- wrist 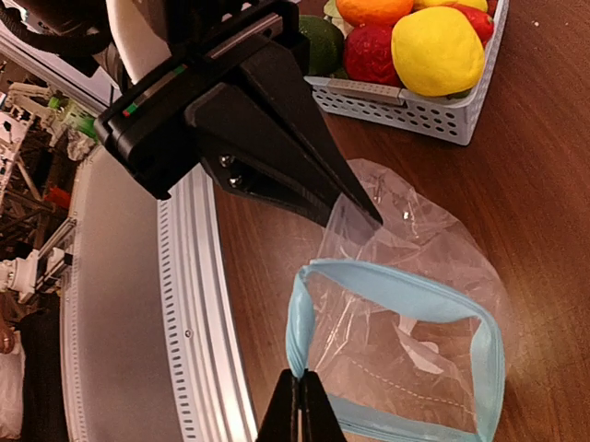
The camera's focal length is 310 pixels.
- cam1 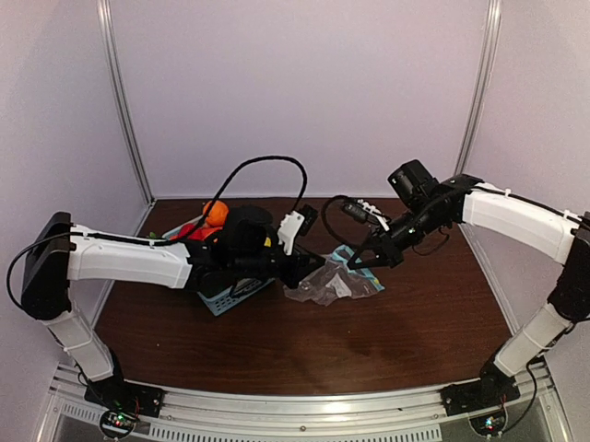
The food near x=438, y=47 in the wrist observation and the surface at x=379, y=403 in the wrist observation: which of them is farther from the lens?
the surface at x=379, y=403 in the wrist observation
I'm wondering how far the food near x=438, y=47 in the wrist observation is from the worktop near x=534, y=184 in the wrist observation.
roughly 16.7 centimeters
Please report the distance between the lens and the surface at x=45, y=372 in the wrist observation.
roughly 58.9 centimeters
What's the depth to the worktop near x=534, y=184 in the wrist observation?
roughly 24.2 centimeters
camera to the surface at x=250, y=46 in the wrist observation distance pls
roughly 10.4 centimeters
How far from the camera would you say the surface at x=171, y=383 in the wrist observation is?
roughly 36.7 centimeters
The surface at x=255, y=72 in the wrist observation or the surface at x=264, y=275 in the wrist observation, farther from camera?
the surface at x=264, y=275 in the wrist observation
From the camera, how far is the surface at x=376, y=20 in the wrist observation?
roughly 26.1 centimeters
